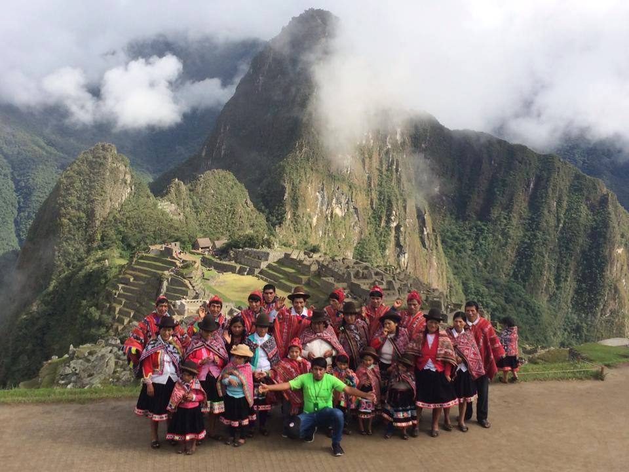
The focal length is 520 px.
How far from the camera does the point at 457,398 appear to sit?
7.17 metres

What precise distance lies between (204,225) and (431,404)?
63.5 meters

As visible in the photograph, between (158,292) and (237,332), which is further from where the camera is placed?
(158,292)

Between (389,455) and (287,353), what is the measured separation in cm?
193

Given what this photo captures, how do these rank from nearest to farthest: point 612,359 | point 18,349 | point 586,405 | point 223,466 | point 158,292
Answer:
point 223,466, point 586,405, point 612,359, point 158,292, point 18,349

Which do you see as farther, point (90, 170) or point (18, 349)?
point (90, 170)

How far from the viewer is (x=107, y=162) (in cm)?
6612

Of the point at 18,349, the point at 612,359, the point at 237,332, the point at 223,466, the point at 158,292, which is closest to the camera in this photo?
the point at 223,466

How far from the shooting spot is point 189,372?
639cm

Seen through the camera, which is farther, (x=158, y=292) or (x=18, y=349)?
(x=18, y=349)

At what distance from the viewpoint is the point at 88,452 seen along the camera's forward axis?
639cm

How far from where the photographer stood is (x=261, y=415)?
6.98 meters

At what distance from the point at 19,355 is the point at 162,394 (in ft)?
134

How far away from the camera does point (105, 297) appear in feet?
119

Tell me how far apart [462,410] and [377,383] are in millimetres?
1330

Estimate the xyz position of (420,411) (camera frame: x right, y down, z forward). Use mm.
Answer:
(1474, 2441, 7191)

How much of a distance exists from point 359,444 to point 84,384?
8.79 meters

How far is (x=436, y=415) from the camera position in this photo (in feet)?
23.0

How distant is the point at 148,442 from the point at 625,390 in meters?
8.45

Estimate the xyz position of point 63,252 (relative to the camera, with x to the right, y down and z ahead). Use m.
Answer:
(-27.71, 1.78, 57.09)

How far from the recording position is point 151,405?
6.46 metres

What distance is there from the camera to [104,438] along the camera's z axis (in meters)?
6.80

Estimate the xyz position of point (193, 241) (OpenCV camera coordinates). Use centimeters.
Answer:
(-1338, 62, 5712)
